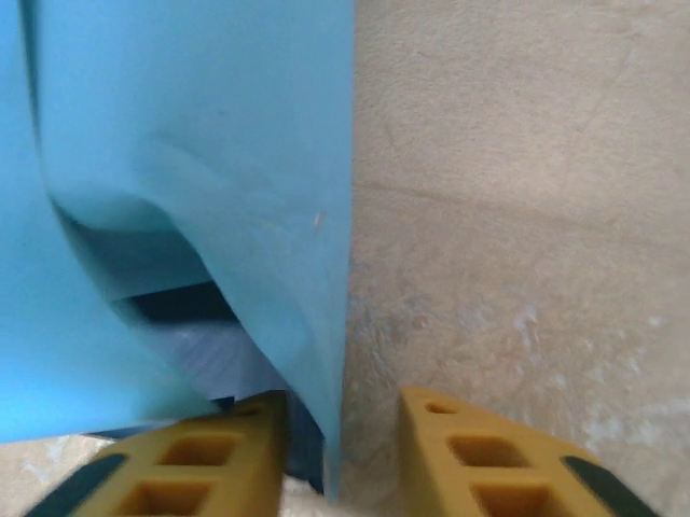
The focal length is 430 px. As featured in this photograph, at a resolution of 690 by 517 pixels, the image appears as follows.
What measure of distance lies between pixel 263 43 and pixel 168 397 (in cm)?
7.5

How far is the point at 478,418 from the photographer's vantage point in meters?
0.077

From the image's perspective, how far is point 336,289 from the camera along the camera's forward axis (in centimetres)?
9.6

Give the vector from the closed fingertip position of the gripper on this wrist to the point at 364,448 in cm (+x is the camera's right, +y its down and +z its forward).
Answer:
(0.5, 1.2, 0.7)

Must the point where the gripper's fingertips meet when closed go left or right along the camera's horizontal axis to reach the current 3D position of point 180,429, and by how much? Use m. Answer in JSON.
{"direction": "left", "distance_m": 0.029}

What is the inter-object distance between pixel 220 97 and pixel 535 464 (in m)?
0.090

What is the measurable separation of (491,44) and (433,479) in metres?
0.087

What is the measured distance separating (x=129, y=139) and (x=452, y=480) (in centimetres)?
8.5

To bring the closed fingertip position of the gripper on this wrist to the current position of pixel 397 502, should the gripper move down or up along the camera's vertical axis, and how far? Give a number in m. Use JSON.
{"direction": "down", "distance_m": 0.025}

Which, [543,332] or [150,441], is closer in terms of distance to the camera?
[150,441]

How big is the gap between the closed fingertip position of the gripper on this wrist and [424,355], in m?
0.021

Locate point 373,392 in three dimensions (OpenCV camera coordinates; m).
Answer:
(0.007, 0.032, 0.100)

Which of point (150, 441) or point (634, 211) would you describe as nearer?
point (150, 441)

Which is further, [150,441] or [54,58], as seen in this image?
[54,58]

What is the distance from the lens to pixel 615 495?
5.5cm

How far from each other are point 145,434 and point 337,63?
8.5cm

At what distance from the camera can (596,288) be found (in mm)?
91

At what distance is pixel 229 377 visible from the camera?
3.88 inches

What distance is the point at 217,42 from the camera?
3.59 inches

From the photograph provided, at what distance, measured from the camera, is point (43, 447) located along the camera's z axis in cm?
11.7

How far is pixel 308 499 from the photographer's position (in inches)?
4.09

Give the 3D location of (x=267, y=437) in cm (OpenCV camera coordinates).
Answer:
(-1.3, 3.1, 7.1)

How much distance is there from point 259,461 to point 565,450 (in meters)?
0.048

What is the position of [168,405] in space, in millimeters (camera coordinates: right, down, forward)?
(-30, 26, 74)

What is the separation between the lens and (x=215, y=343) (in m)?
0.097
